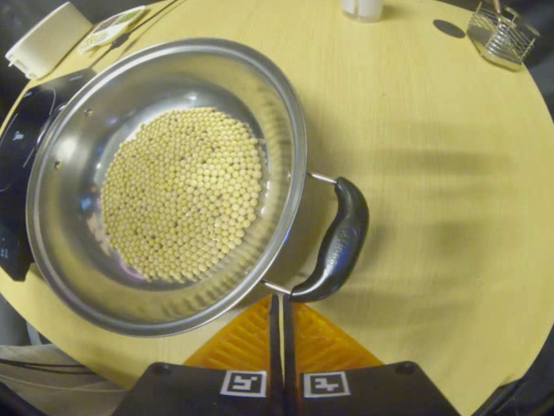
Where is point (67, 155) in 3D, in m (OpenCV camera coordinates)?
(-0.241, -0.063, 0.221)

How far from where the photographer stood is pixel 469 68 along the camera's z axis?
234mm

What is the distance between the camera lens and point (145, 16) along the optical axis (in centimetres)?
36.9

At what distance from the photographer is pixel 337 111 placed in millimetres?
245

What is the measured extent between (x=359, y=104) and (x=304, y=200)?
131mm

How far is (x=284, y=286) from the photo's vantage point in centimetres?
21.2

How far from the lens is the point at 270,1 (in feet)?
1.05

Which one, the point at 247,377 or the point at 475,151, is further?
the point at 475,151

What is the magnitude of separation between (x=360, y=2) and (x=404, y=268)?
380 millimetres

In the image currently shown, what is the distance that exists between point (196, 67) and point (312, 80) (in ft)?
0.42

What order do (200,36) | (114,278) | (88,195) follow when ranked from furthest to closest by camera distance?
(200,36), (88,195), (114,278)

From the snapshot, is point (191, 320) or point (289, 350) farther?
point (191, 320)

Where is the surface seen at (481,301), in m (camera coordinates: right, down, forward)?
(0.194, 0.106, 0.177)

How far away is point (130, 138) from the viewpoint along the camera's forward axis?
249 millimetres

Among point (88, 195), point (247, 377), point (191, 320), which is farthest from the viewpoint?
point (88, 195)

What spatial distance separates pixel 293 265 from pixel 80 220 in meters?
0.24

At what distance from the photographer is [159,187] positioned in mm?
234

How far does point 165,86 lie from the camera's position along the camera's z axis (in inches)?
8.99

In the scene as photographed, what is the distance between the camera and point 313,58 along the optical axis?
268 mm

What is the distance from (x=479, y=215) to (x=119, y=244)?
0.36 m

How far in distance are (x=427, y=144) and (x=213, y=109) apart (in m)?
0.22

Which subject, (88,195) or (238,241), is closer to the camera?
(238,241)

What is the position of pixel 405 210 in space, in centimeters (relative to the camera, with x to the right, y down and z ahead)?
(11.4, 0.4, 21.2)
